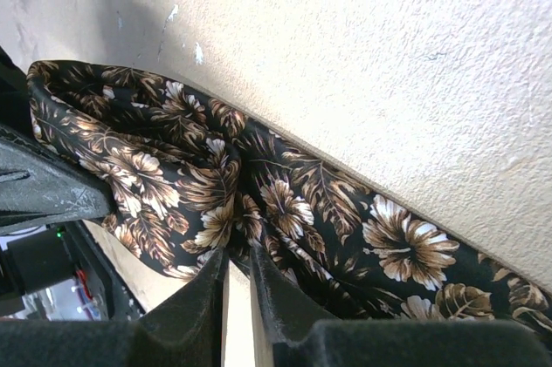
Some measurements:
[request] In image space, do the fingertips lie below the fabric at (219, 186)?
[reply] yes
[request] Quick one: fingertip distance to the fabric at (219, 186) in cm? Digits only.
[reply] 3.4
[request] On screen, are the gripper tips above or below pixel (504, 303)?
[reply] above
